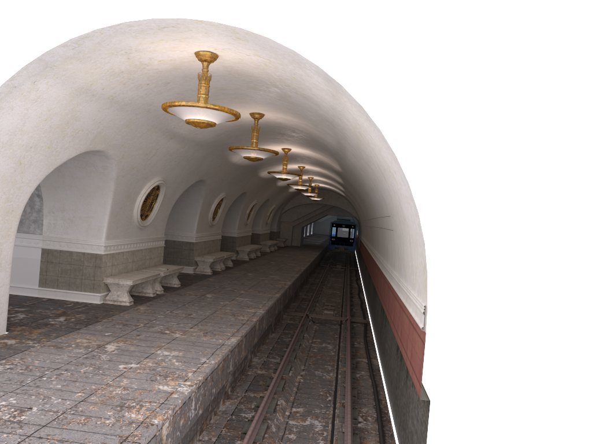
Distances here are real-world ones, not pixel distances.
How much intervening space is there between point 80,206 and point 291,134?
4.98m

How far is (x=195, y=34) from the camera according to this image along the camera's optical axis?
591cm

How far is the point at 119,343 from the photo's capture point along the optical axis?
733 centimetres

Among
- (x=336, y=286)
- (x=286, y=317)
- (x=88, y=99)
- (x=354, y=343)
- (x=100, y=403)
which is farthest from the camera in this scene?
(x=336, y=286)

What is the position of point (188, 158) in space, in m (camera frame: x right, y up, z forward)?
(-2.56, 1.50, 12.17)

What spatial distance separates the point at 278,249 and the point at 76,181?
2169 centimetres

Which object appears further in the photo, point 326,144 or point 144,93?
point 326,144

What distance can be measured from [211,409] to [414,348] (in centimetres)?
326

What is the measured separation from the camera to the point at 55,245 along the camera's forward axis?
1015cm

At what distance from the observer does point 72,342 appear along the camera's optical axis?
7.18 meters

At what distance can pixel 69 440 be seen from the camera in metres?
4.27

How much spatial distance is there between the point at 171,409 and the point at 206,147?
318 inches

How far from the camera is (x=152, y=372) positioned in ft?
20.4

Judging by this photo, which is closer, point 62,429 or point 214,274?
point 62,429

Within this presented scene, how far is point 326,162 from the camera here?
15796 millimetres

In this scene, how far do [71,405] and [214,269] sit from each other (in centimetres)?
1233

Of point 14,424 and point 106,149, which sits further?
point 106,149

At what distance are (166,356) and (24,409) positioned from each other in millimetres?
2219

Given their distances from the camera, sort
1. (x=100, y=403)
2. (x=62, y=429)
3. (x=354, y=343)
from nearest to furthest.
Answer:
(x=62, y=429)
(x=100, y=403)
(x=354, y=343)

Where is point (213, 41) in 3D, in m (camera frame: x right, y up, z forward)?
(-0.98, 2.13, 6.05)

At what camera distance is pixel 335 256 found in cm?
4300

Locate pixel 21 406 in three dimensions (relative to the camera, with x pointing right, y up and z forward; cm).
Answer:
(-260, -175, 487)

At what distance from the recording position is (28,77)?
19.1 feet
